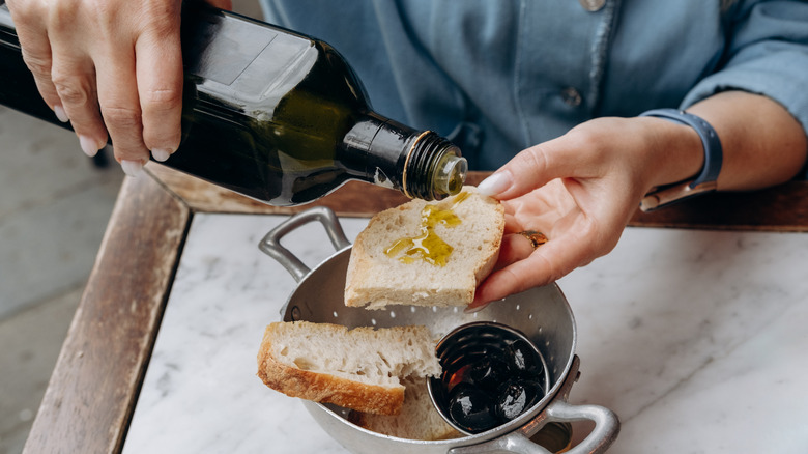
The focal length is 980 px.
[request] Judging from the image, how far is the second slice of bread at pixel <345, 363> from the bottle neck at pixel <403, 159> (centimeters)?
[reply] Best guess: 12.2 cm.
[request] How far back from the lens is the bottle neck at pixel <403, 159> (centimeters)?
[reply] The bottle neck at pixel <403, 159> sits about 49.9 cm away.
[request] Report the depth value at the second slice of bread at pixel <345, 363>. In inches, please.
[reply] About 21.3 in.
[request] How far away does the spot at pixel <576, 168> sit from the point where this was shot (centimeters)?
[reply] Its depth is about 56.2 cm.
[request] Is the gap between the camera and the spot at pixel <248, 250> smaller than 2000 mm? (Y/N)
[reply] Y
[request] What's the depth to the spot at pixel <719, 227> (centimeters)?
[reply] 68.5 cm.
